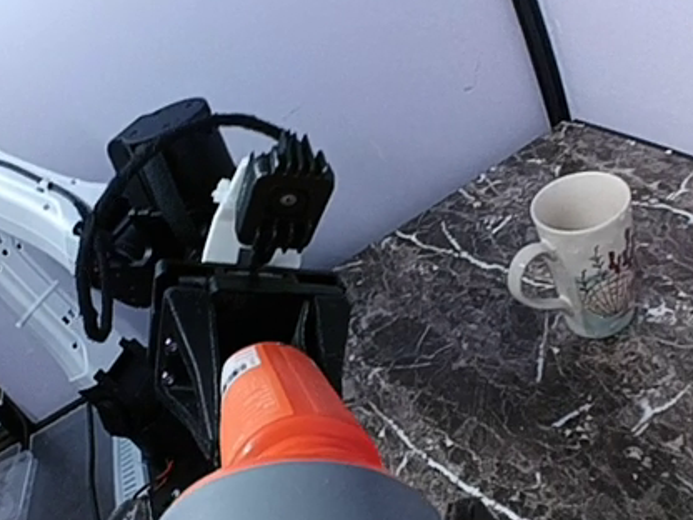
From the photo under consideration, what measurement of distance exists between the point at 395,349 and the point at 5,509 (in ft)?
1.836

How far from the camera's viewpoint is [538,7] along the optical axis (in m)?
0.818

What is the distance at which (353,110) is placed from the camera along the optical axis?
793mm

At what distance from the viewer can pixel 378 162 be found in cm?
83.7

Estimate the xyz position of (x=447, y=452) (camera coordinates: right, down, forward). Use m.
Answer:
(0.093, 0.173, 0.493)

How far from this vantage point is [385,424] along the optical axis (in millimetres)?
549

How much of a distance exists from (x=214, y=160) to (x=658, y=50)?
0.629m

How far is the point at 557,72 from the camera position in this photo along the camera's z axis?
2.866ft

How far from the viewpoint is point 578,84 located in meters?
0.845

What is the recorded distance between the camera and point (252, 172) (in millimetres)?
237

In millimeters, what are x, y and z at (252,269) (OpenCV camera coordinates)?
(-48, 5, 291)

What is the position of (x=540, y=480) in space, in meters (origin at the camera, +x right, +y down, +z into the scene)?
(0.162, 0.182, 0.432)

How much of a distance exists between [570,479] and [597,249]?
7.48 inches

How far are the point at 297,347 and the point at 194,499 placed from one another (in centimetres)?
19.7

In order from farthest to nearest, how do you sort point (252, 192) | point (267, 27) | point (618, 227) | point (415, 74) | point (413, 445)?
point (415, 74) > point (267, 27) > point (413, 445) > point (618, 227) > point (252, 192)

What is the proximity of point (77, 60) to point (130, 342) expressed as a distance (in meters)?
0.355

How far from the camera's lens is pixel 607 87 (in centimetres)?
78.5

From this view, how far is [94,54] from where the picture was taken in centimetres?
62.6

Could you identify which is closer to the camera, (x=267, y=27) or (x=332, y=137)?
(x=267, y=27)

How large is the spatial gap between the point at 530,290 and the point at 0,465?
75.1 centimetres

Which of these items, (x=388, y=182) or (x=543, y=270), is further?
(x=388, y=182)

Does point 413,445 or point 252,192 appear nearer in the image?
point 252,192

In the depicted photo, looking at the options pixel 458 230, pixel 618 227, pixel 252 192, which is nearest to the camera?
pixel 252 192
